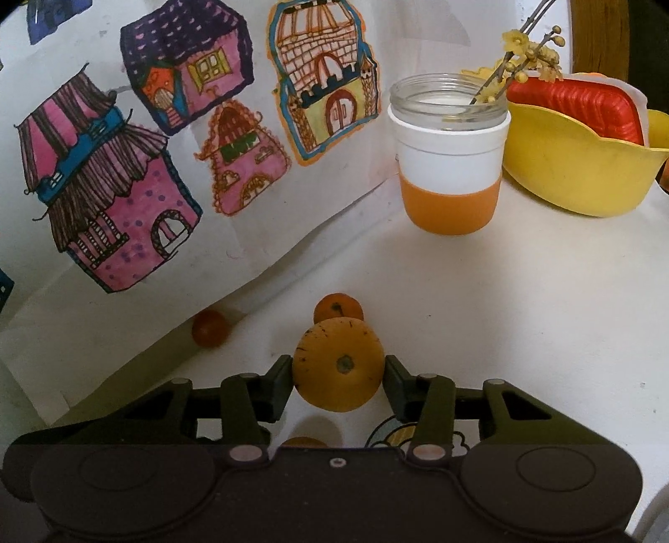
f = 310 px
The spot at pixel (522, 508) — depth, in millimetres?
roughly 36 mm
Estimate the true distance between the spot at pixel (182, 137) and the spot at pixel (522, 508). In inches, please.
roughly 6.7 in
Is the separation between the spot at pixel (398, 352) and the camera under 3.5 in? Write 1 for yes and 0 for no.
0
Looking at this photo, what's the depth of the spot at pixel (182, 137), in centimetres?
roughly 12.0 cm
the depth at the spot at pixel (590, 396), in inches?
roughly 5.0 in
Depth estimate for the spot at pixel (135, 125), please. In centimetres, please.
roughly 10.3 cm
